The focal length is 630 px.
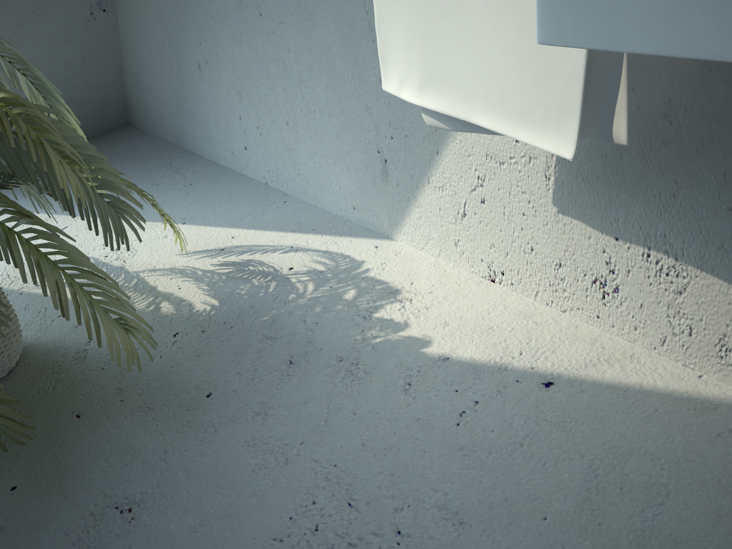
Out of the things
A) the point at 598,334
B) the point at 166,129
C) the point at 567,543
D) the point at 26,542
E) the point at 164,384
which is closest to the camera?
the point at 567,543

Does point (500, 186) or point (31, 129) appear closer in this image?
point (31, 129)

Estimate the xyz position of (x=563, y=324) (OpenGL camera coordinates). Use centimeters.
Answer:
(41, -10, -131)

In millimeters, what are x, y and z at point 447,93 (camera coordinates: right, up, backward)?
(130, 288, -1007)

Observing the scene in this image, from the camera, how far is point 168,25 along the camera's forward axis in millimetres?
2179

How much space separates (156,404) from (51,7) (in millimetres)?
1717

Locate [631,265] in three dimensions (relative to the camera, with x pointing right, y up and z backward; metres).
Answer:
(0.48, 0.02, -1.15)

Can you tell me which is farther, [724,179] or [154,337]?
[154,337]

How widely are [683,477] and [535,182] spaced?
58 cm

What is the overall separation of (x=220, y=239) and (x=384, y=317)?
68 cm

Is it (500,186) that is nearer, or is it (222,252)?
(500,186)

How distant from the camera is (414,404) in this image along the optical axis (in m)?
1.20

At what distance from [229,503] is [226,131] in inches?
58.2

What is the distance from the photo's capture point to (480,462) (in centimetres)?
106

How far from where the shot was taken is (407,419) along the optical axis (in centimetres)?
117

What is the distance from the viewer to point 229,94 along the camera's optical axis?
2.07 m

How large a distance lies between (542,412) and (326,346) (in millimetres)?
484

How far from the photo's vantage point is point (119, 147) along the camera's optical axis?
277cm

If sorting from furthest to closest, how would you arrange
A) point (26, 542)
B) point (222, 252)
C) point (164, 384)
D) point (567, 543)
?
point (222, 252) > point (164, 384) > point (26, 542) > point (567, 543)

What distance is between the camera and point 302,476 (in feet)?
3.60

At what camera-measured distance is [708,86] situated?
2.94 feet

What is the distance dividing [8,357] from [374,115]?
1.02 m

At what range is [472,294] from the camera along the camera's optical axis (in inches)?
57.1
